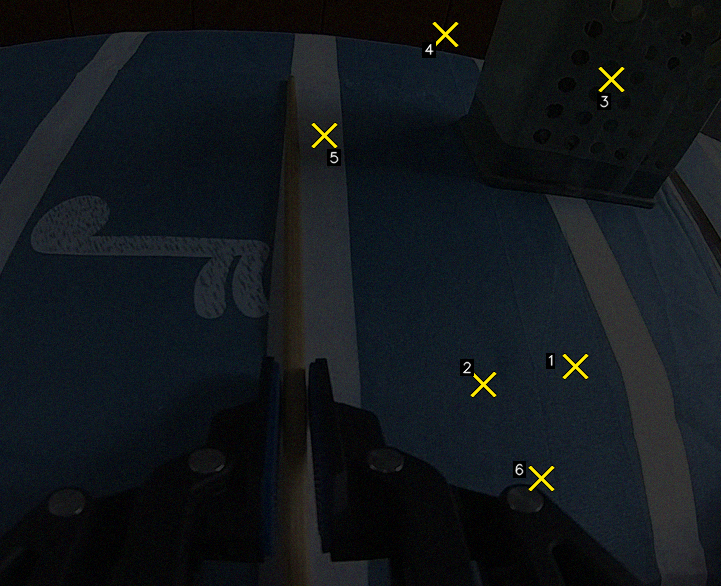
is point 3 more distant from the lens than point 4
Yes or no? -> no
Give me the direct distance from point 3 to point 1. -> 12.6 centimetres
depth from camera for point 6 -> 13.0 centimetres
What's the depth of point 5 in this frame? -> 21.2 centimetres
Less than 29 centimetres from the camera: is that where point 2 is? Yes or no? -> yes
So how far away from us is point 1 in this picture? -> 15.9 centimetres
